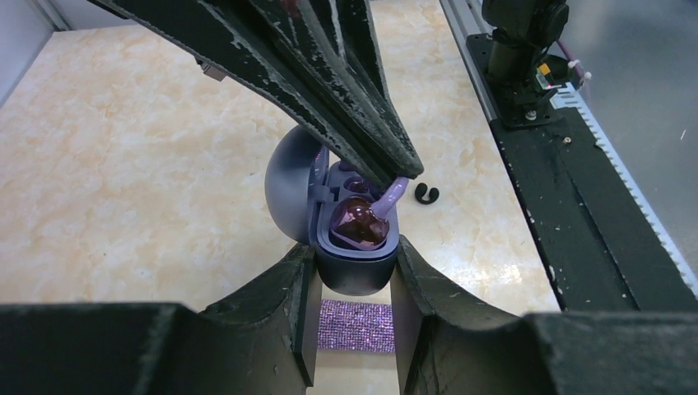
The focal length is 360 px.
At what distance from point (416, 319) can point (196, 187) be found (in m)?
0.420

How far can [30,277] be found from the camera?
375 mm

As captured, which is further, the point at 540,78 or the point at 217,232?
the point at 540,78

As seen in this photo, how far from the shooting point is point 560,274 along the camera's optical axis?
343 millimetres

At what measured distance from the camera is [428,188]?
0.407 m

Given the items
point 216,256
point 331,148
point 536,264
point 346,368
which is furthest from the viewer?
point 216,256

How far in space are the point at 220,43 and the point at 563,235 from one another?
38.0cm

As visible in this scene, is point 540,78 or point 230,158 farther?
point 540,78

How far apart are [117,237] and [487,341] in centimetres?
45.6

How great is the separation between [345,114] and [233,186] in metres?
0.361

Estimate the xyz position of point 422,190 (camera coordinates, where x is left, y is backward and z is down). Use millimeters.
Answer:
(-75, -395, -8)

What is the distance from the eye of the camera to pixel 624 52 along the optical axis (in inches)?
20.28

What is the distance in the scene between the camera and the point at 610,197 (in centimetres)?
38.0

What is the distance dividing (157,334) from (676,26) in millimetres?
769

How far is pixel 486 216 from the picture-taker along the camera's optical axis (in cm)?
38.5

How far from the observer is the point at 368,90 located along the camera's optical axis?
11.1 centimetres

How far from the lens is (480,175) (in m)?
0.415

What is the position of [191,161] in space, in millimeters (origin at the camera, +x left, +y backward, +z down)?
(209, -453, -46)

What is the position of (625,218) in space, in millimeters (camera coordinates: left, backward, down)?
(-282, -366, 22)

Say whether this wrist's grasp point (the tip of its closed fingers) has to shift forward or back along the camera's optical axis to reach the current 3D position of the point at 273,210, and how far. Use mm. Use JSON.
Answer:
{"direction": "back", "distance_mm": 36}

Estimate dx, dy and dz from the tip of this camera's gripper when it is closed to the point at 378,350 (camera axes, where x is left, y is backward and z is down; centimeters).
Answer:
(-1.9, -14.4, 10.7)

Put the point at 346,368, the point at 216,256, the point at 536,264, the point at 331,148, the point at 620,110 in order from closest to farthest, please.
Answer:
1. the point at 331,148
2. the point at 346,368
3. the point at 536,264
4. the point at 216,256
5. the point at 620,110

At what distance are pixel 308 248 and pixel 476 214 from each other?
0.306m

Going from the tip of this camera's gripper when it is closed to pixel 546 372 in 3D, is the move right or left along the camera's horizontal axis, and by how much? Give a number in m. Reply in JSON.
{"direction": "right", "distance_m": 0.016}

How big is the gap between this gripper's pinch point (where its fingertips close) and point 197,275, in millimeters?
277

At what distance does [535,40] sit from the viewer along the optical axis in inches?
16.11

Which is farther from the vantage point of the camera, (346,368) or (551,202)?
(551,202)
